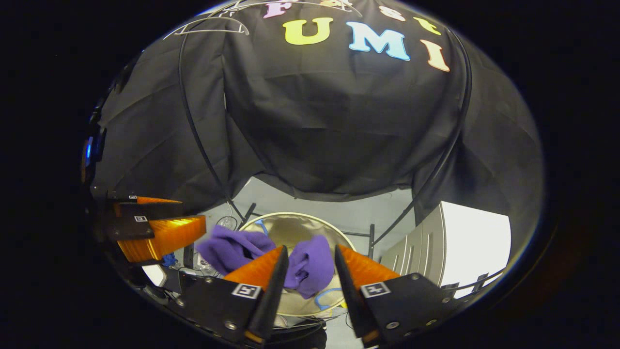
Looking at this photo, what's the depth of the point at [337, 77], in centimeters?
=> 60.5
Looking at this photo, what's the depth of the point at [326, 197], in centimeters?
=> 119.2
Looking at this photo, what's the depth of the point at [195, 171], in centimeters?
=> 79.2
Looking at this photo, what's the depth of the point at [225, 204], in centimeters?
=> 110.0
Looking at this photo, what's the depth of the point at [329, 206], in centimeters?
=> 117.5
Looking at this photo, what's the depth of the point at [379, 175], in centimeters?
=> 102.9
